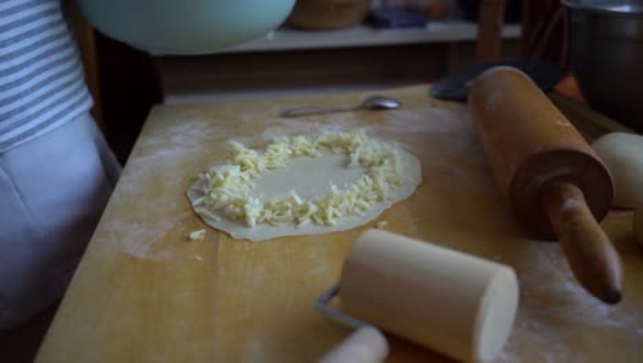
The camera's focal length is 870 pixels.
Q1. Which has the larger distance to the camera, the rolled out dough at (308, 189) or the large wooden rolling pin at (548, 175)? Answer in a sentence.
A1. Between the rolled out dough at (308, 189) and the large wooden rolling pin at (548, 175), the one lying at greater depth is the rolled out dough.

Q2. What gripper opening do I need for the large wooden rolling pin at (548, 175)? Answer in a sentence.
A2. The large wooden rolling pin at (548, 175) is approximately 74 mm in width.

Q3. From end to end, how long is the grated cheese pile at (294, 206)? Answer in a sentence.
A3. End to end, the grated cheese pile at (294, 206) spans about 180 mm.

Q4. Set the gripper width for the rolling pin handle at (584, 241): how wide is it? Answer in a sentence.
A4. The breadth of the rolling pin handle at (584, 241) is about 30 mm.

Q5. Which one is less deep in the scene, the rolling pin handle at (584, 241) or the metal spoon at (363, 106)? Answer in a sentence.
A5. Checking the rolling pin handle at (584, 241) against the metal spoon at (363, 106), the one with less depth is the rolling pin handle.

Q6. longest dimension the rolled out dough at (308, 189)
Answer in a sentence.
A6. The object referred to as the rolled out dough at (308, 189) is roughly 201 mm long.

